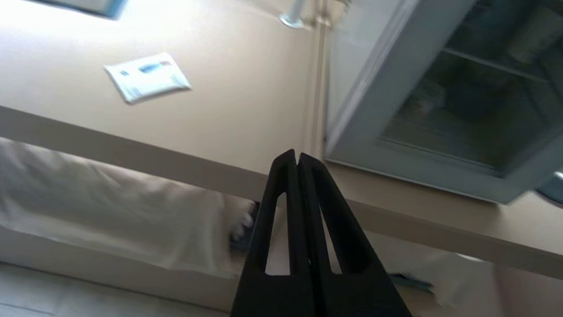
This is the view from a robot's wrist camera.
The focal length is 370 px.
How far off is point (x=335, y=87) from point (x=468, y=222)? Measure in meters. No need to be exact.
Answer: Somewhere around 0.35 m.
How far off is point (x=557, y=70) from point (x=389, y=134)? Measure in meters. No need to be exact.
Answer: Somewhere around 0.29 m.
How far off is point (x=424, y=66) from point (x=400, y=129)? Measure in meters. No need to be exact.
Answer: Somewhere around 0.19 m.
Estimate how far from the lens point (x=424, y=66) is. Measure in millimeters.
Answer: The depth is 505 mm.
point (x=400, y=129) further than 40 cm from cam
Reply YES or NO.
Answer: YES
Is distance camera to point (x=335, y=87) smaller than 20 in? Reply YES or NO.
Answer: NO
